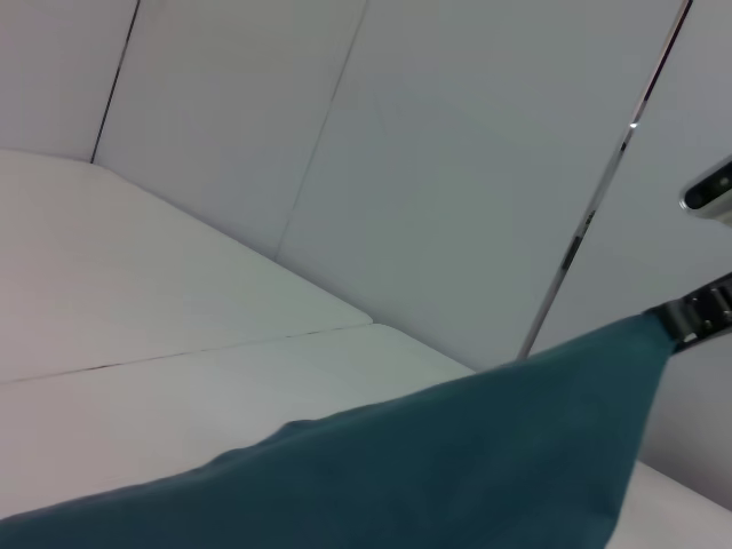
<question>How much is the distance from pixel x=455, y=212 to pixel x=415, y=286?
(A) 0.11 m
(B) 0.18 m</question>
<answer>(A) 0.11 m</answer>
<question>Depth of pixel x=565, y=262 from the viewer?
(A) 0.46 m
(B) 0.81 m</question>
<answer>(B) 0.81 m</answer>
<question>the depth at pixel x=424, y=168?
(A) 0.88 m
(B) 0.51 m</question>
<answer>(A) 0.88 m</answer>
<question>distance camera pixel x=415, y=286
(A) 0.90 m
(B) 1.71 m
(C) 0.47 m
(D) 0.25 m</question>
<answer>(A) 0.90 m</answer>
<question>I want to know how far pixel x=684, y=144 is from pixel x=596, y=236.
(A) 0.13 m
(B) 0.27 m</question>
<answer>(A) 0.13 m</answer>
